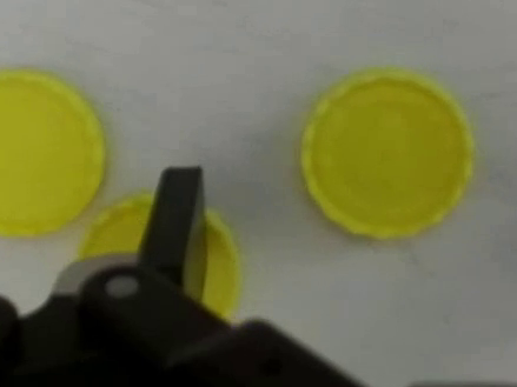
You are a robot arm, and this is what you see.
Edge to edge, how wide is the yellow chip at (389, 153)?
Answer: 3.2 centimetres
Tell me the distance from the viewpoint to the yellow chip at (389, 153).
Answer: 16.1 centimetres
